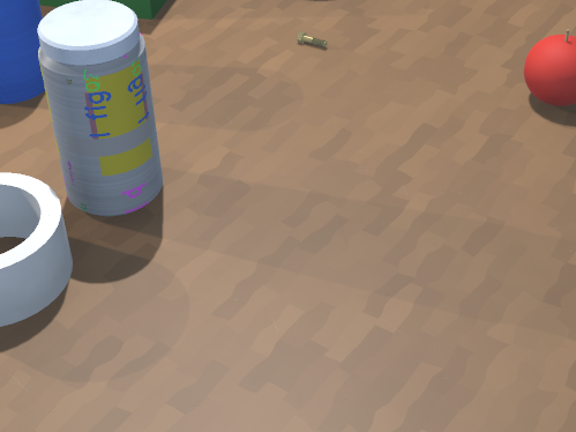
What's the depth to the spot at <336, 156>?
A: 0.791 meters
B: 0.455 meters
A
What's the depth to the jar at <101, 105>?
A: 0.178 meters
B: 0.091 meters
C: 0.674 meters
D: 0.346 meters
C
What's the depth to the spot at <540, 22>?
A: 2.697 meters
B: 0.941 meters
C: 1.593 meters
B
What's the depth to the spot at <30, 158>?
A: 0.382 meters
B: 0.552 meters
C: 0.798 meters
C
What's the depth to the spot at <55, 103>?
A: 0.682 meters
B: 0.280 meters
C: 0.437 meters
A
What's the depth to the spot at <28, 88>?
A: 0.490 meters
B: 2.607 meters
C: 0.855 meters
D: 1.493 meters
C
